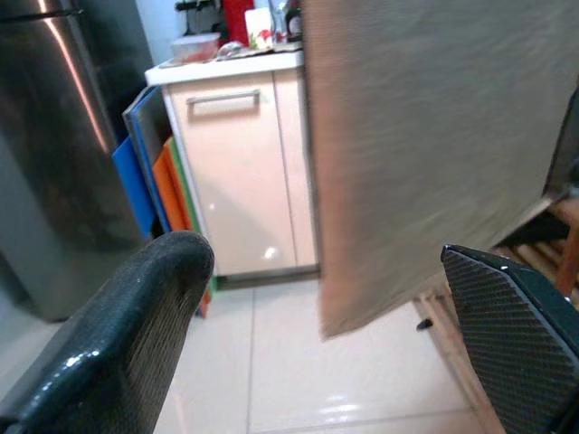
<question>If I'm looking through this camera, how far away is the surface at x=166, y=378? Use a full sentence.</question>
<answer>The surface at x=166, y=378 sits 0.080m from the camera.</answer>
<question>does the surface at x=222, y=42 sit further than 2m away from the lens
Return a boolean.</question>
<answer>False</answer>
<question>How much distance separates the camera from the surface at x=169, y=129? Use a full sentence.</question>
<answer>The range from the camera to the surface at x=169, y=129 is 1.038m.</answer>
